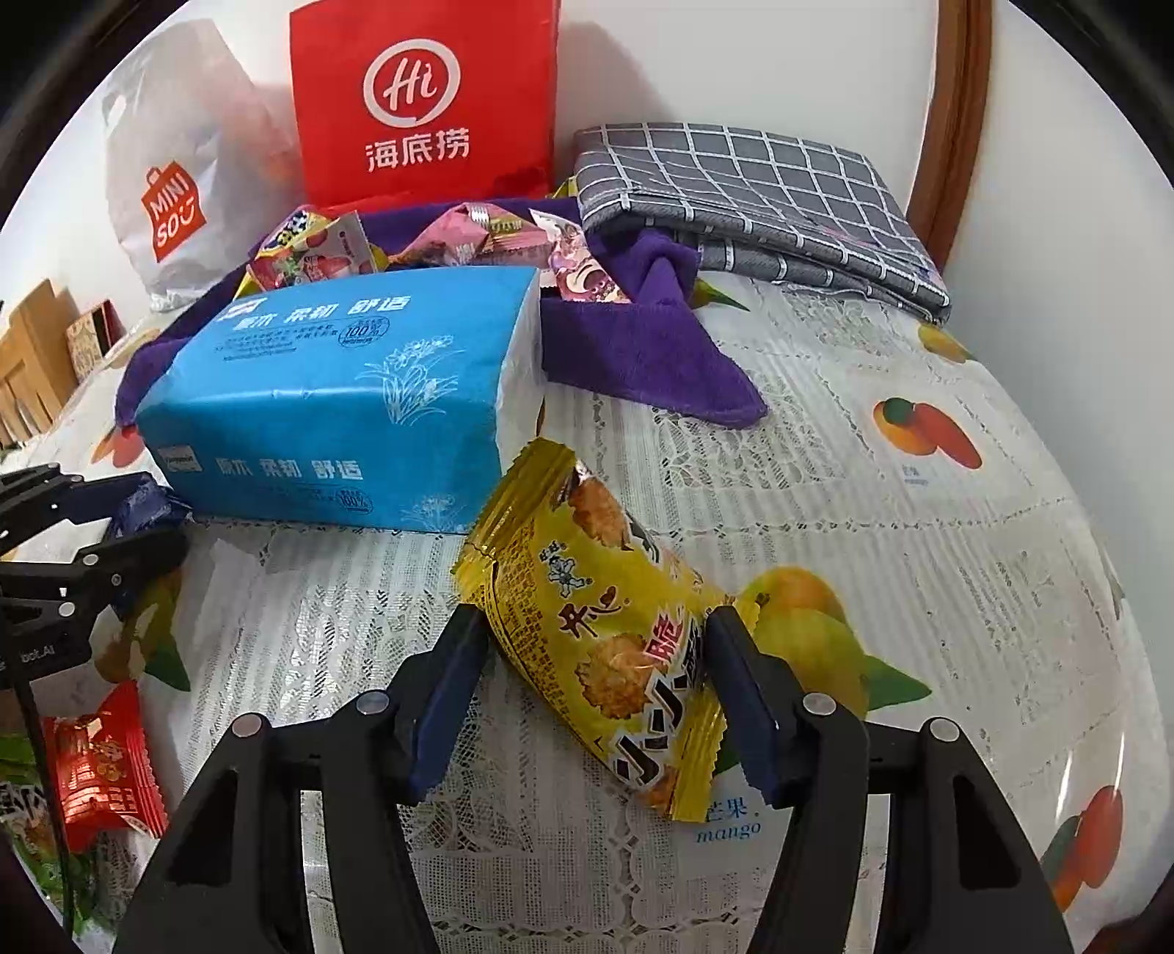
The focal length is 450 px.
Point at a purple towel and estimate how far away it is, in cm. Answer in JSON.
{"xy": [650, 352], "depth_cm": 18.2}
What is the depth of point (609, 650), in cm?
9.5
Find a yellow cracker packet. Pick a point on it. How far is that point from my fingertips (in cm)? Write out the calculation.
Where the fingertips would meet: pixel (600, 623), depth ≈ 12.9 cm
Yellow cracker packet: pixel (593, 607), depth ≈ 9.6 cm
Ahead = object depth - fingertip depth = 9.6 - 12.9 = -3.3 cm
Right of the fingertips ≈ -0.2 cm
Down from the fingertips ≈ -1.3 cm
Total distance = √(ahead² + right² + down²) = √((-3.3)² + (-0.2)² + (-1.3)²) = 3.6 cm
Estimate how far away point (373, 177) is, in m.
0.284
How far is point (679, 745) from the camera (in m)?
0.093
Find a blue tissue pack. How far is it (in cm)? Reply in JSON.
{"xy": [385, 398], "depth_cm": 10.4}
